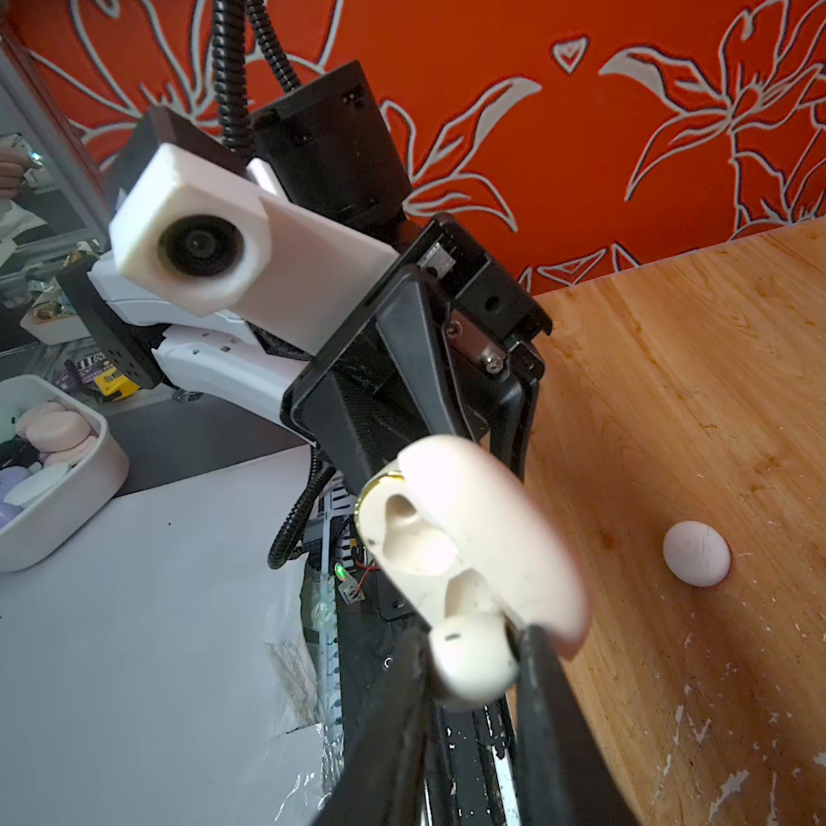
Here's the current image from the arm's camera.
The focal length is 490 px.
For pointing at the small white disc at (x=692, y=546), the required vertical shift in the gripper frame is down.
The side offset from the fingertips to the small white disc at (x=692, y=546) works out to 17.9 cm right.
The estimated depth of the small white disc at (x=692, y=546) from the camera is 39.5 cm.
